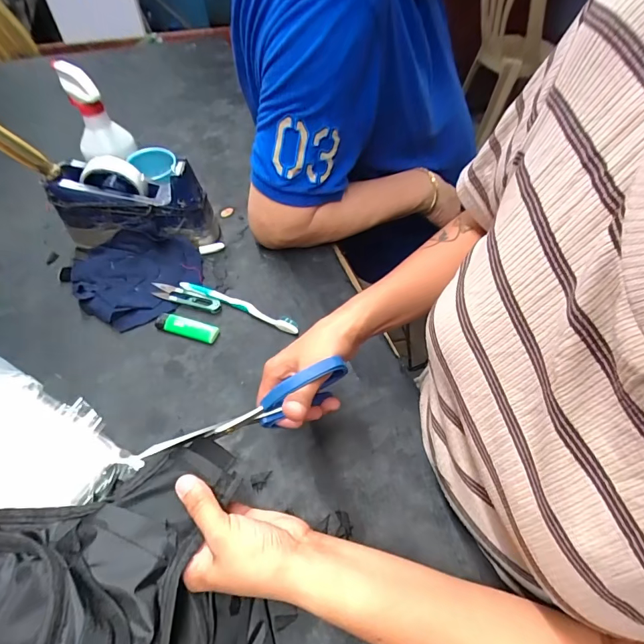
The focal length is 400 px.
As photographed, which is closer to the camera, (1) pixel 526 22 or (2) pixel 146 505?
(2) pixel 146 505

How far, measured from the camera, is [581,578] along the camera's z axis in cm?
20.3

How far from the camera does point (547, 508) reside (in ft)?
0.707

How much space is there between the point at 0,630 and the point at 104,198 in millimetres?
461

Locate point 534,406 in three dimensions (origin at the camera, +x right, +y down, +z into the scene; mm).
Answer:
(119, 47, 224)

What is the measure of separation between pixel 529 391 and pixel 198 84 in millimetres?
982

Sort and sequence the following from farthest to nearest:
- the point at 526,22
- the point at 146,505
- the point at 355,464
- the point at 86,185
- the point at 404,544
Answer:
the point at 526,22, the point at 86,185, the point at 355,464, the point at 404,544, the point at 146,505

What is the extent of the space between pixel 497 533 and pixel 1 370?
1.743ft

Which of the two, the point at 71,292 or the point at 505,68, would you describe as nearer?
the point at 71,292

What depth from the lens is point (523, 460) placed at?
0.754 feet

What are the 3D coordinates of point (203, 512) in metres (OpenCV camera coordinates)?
(-0.082, 0.133, 0.280)

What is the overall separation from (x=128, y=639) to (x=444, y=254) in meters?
0.378

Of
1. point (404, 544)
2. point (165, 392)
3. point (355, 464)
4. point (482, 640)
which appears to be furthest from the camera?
point (165, 392)

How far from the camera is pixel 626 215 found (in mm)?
182

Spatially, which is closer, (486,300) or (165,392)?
(486,300)

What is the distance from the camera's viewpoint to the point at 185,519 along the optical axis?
289mm

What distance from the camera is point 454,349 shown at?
0.279m

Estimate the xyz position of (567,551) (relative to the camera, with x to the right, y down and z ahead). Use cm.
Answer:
(12.7, 11.9, 20.7)

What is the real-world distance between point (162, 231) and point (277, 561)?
460 millimetres

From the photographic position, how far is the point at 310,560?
0.267 meters

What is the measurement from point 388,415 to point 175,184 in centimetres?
39.3

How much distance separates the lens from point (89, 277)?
0.552 m

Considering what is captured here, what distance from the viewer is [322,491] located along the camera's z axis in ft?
1.301
